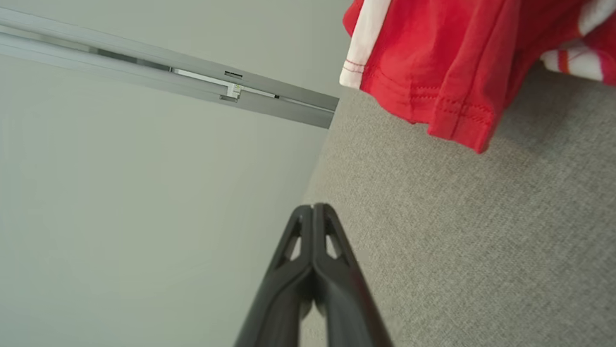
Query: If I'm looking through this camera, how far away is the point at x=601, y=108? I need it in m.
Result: Roughly 0.140 metres.
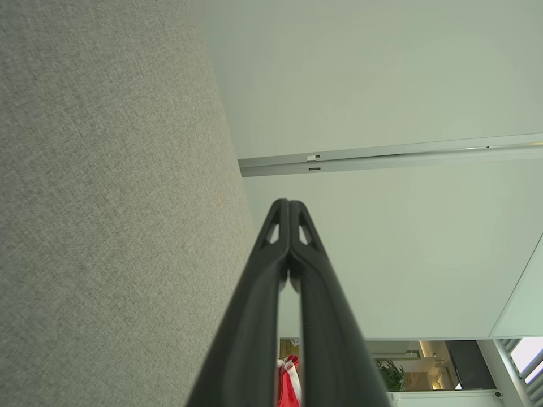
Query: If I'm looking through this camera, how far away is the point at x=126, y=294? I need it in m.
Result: Roughly 0.174 metres.
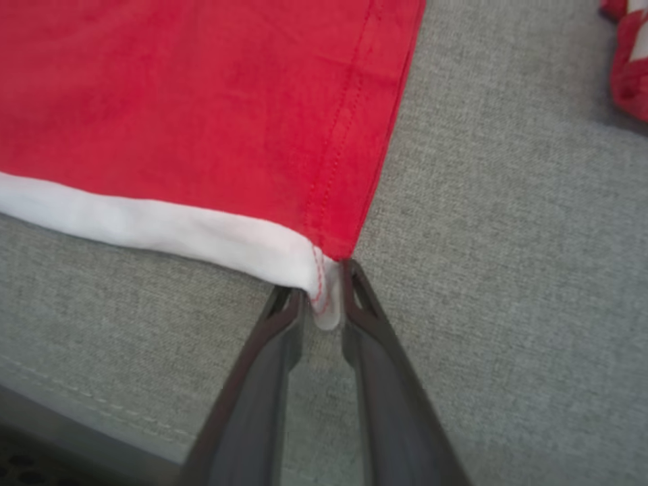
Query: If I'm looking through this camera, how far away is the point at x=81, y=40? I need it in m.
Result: Roughly 0.114 metres.
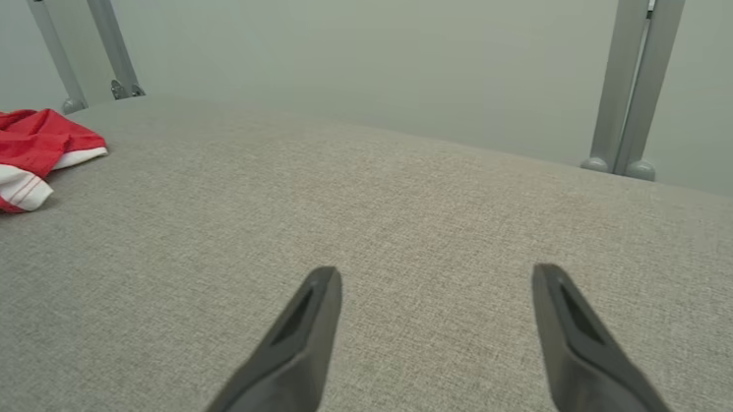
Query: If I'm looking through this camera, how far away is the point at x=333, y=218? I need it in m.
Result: Roughly 0.320 metres.
